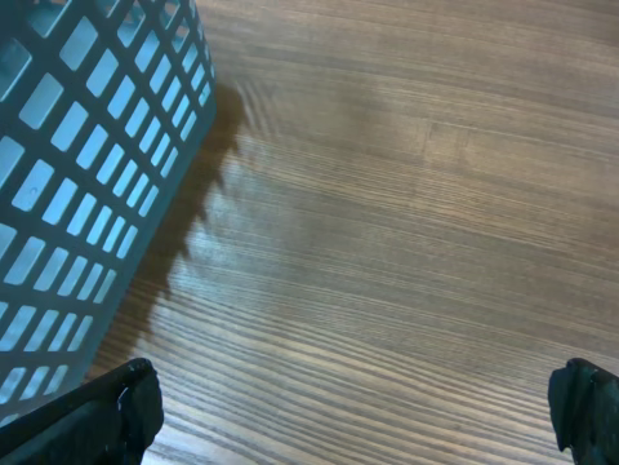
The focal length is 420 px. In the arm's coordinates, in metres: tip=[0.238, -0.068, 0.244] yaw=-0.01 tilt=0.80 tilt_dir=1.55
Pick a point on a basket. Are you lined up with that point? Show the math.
Basket: at (81, 76)
Spot straight below the gripper: (356, 382)
Error right in the image ≈ -0.149 m
Error up in the image ≈ 0.150 m
Image right, in the arm's axes = (cos(yaw), sin(yaw)) = (cos(-0.01), sin(-0.01)) = (1.000, -0.010)
Image up, in the arm's axes = (-sin(yaw), cos(yaw)) = (0.010, 1.000)
Move = error right × image right + error up × image up = -0.149 × (1.000, -0.010) + 0.150 × (0.010, 1.000) = (-0.147, 0.151) m
Goal = tip + move = (0.238, -0.068) + (-0.147, 0.151) = (0.091, 0.083) m
Length of the move = √((-0.147)² + 0.151²) = 0.211 m
Lined up (within 0.02 m)? 0.211 ≥ 0.02, so no
